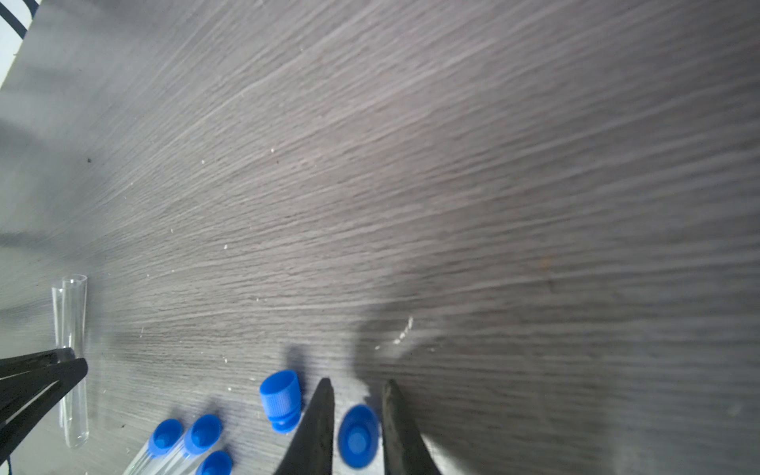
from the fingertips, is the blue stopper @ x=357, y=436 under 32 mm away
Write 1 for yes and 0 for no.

1

